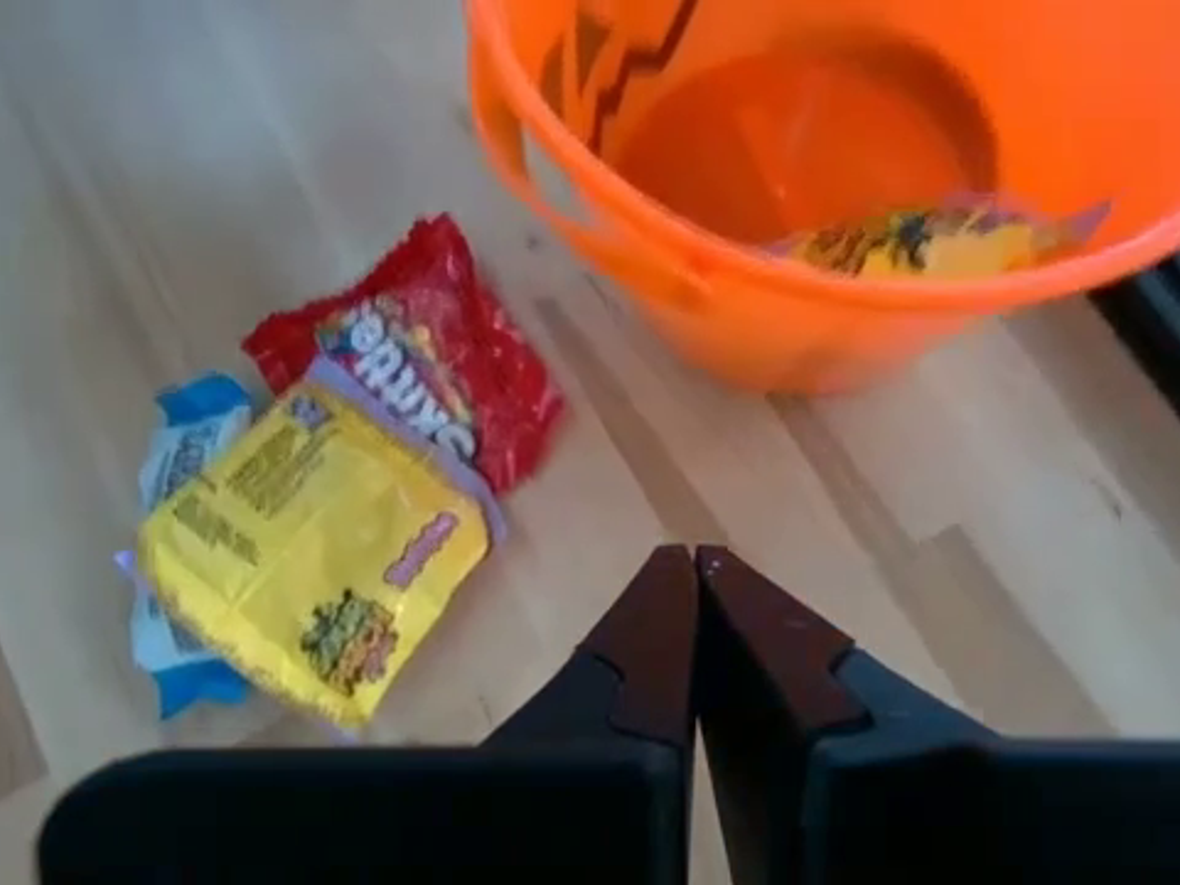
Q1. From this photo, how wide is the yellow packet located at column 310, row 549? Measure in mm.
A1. about 72 millimeters

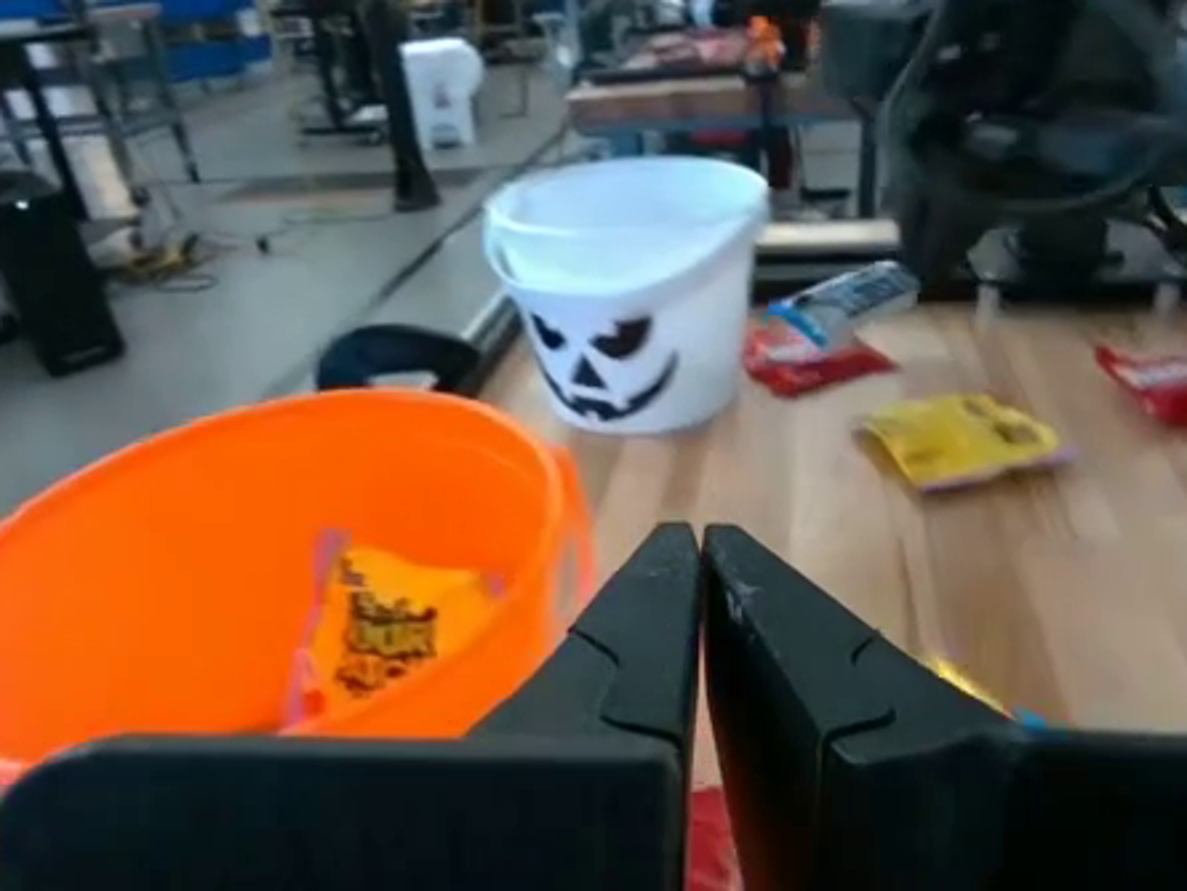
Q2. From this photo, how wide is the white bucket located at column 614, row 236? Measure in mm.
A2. about 121 millimeters

